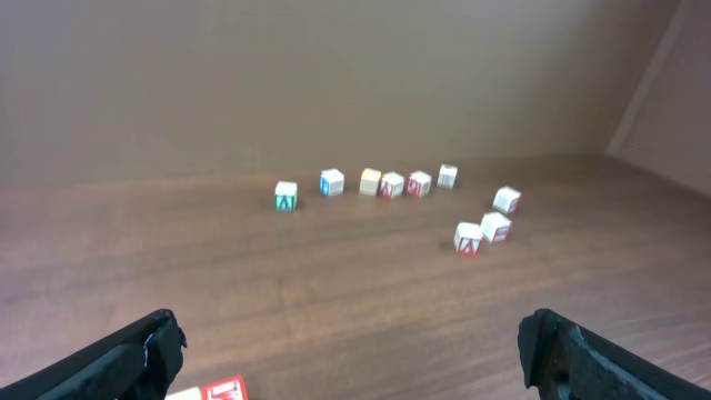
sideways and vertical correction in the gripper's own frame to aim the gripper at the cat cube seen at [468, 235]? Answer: 150 mm to the right, then 181 mm down
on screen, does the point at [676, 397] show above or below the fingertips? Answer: Below
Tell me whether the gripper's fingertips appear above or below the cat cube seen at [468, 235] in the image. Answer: Below
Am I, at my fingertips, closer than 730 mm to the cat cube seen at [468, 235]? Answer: Yes
